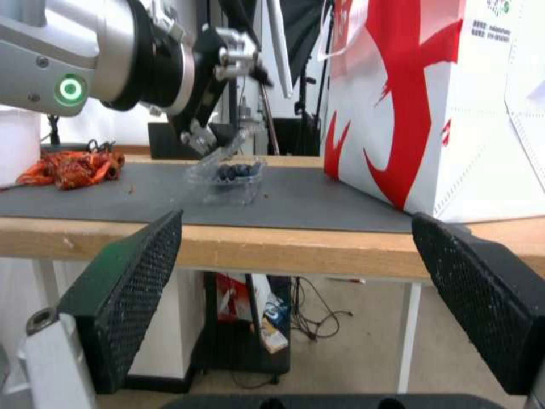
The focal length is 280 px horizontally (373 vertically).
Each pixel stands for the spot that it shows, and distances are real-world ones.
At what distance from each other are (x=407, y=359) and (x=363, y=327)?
0.594 m

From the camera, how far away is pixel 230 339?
1.294 metres

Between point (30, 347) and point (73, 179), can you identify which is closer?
point (30, 347)

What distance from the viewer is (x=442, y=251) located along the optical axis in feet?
0.332

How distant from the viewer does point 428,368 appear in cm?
128.9

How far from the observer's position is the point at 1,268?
1048 millimetres

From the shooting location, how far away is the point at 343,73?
1.487 ft

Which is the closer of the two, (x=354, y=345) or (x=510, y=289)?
(x=510, y=289)

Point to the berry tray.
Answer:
(235, 172)

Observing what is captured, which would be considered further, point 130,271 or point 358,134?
point 358,134

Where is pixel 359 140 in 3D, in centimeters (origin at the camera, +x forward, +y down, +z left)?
(42.6, -7.6, -13.1)

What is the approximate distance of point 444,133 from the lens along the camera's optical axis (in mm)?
292

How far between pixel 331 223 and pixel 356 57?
0.691ft

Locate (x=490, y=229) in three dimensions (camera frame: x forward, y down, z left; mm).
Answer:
(316, 20, -249)

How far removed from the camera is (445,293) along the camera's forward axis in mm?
101

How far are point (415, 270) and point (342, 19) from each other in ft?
1.070

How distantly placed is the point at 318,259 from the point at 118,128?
89.5 centimetres

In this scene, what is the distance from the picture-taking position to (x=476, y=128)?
0.304 metres
